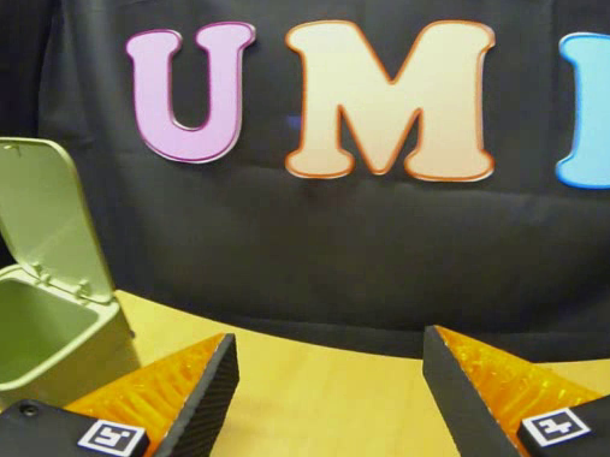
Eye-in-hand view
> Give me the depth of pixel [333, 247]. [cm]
71.0 centimetres.
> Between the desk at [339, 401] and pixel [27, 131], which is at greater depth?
Pixel [27, 131].
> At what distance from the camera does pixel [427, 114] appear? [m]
0.560 metres.
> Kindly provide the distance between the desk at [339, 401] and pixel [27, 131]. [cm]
106.4 centimetres.
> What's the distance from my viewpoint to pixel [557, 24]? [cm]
43.2 centimetres.
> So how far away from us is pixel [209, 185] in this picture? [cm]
73.1 centimetres.
